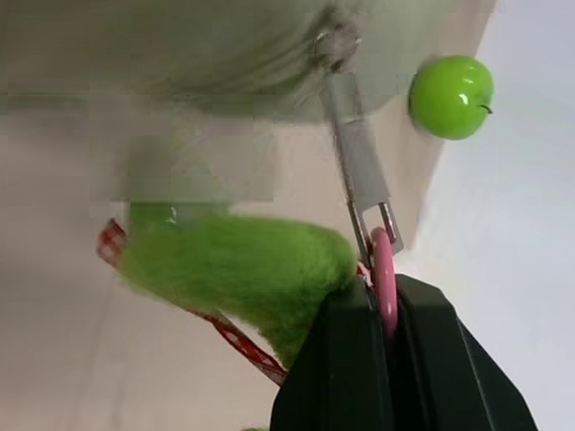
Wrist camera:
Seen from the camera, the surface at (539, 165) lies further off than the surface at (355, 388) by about 460 millimeters.
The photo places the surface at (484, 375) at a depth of 66 millimeters.
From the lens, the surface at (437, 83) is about 426 millimeters away.
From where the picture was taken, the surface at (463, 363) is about 66 millimeters away.
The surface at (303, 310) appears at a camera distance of 86 millimeters.
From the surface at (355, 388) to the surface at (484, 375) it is 19 millimeters.
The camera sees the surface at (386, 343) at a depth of 76 millimeters.
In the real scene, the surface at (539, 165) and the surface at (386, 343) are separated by 519 millimeters, point to point.
